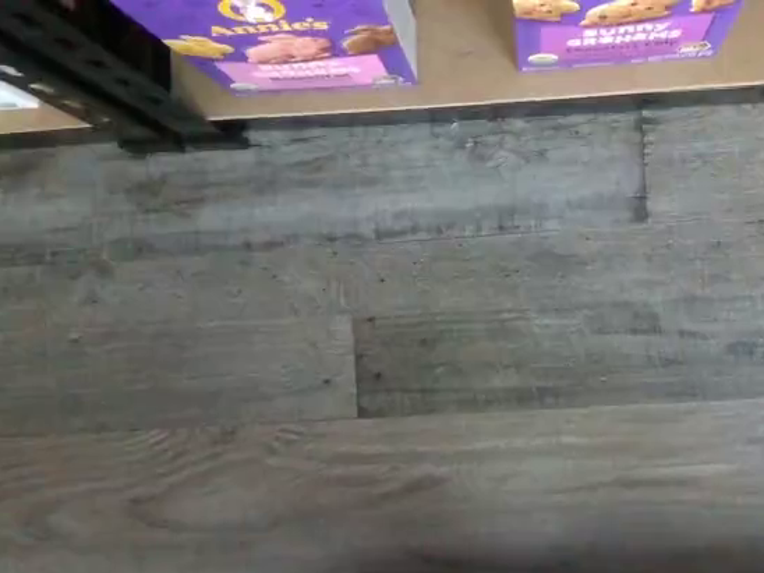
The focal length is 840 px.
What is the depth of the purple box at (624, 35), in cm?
55.1
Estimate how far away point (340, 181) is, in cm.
69.0
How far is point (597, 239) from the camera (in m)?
0.667
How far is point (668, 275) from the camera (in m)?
0.661
